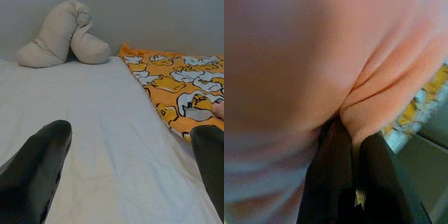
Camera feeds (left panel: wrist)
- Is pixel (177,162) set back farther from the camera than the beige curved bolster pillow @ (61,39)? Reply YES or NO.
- NO
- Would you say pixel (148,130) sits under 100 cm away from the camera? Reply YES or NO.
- YES
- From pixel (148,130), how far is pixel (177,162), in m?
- 0.116 m
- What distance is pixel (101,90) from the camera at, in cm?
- 68.0 cm
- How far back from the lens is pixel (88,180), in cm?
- 32.2 cm
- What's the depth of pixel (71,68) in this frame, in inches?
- 35.8 in
